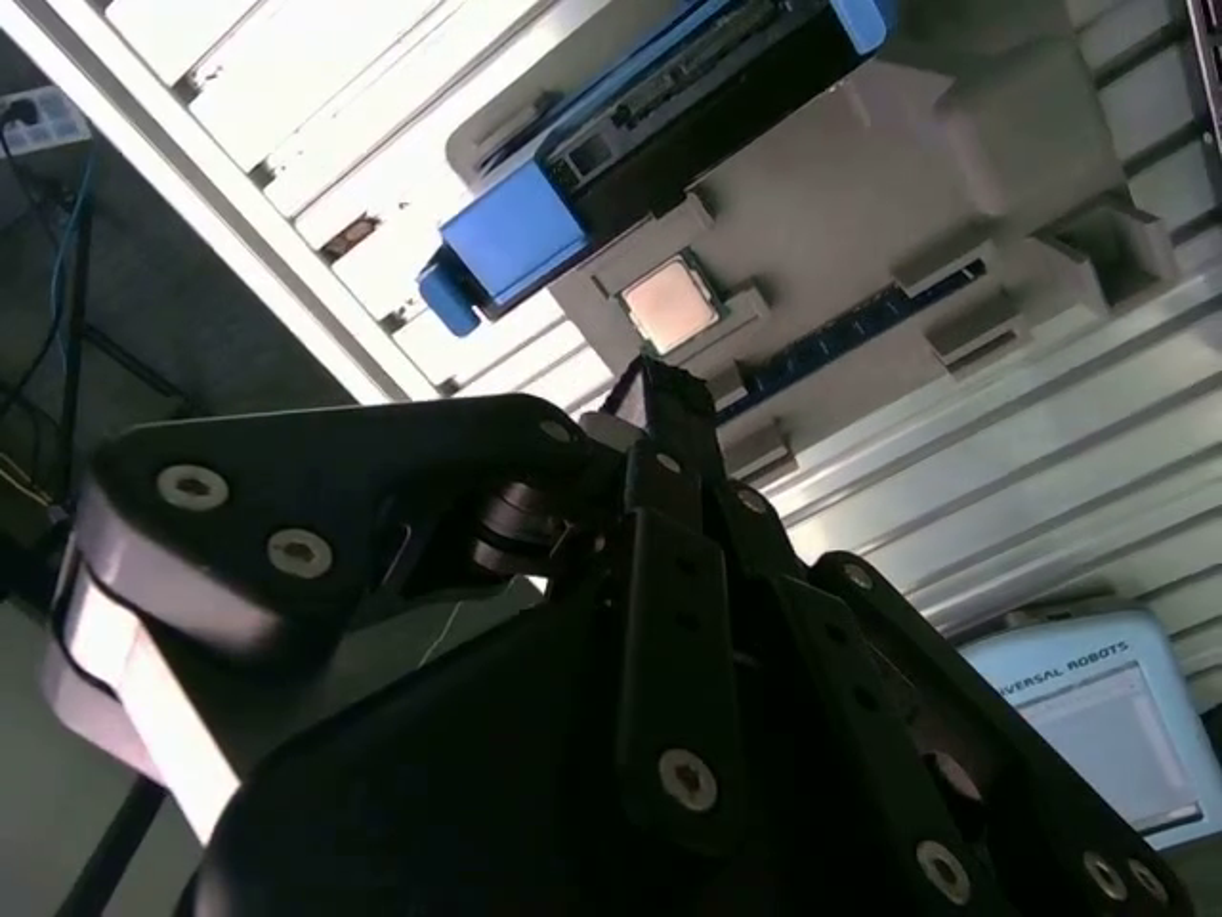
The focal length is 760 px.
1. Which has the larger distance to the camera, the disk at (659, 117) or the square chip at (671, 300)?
the square chip
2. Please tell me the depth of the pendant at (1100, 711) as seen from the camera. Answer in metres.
around 0.42 m
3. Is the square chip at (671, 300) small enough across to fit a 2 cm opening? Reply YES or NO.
NO
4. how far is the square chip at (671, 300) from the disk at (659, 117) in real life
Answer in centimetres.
around 16 cm
